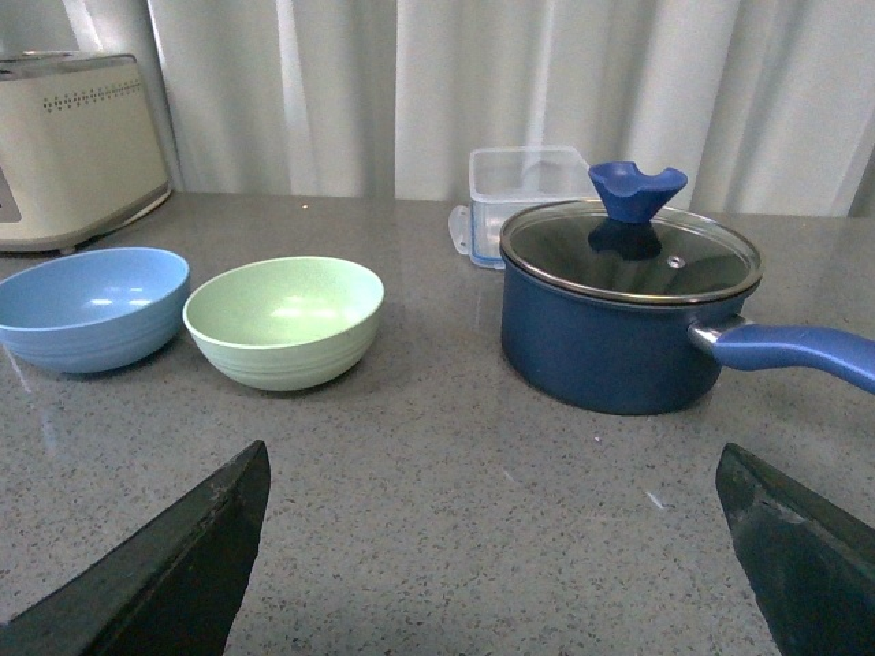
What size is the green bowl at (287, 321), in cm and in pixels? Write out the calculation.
Actual size ≈ 12.1 cm
Edge pixels: (185, 323), (378, 323)
Apparent size = 378 - 185 = 193 px
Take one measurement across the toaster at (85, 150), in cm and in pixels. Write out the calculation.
Actual size ≈ 19.6 cm
Edge pixels: (85, 53), (85, 239)
Apparent size = 239 - 53 = 186 px
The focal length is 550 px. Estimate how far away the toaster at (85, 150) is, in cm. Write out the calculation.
Distance = focal length · actual size / apparent size = 550 · 19.6 / 186 = 58.0 cm
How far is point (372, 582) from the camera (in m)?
0.239
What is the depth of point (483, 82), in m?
0.657
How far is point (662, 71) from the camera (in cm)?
60.8
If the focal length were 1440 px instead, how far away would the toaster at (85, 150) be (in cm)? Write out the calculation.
Distance = focal length · actual size / apparent size = 1440 · 19.6 / 186 = 151.7 cm
